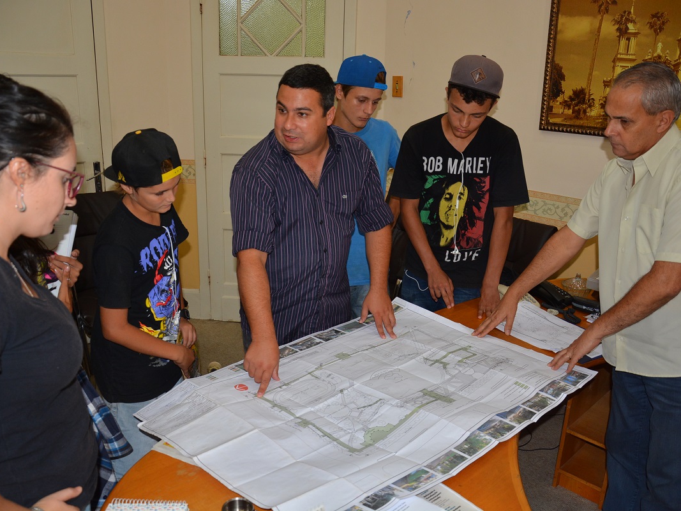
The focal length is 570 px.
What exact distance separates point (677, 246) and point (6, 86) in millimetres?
1682

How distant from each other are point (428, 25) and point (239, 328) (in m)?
2.58

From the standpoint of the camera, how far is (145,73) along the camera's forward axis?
4.04 m

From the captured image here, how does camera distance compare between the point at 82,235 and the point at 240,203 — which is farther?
the point at 82,235

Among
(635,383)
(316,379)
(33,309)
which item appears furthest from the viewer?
(635,383)

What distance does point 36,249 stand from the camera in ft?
4.49

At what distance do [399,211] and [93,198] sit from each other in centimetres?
172

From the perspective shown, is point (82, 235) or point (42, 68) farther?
point (42, 68)

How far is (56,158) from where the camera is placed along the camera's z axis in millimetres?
978

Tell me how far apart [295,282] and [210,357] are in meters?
2.25

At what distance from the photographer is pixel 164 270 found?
72.1 inches

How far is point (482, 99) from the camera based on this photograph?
224 cm

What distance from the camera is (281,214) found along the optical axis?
5.94 ft

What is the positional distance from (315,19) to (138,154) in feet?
8.93

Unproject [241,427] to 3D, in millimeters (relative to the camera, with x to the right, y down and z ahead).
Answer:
(-233, 404, 1343)

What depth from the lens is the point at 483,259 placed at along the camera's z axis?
2510 mm

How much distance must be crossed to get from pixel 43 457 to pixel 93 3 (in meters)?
3.54

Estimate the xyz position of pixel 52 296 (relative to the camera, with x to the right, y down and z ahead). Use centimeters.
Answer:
(-55, 8, 109)

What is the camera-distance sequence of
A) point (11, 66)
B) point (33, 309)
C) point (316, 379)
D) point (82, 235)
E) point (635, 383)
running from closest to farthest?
point (33, 309) → point (316, 379) → point (635, 383) → point (82, 235) → point (11, 66)

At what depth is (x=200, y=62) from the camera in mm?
4075

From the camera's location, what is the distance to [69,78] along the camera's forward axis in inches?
151

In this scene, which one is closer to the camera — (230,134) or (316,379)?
(316,379)

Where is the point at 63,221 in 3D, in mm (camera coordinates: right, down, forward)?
(-885, -107, 1815)
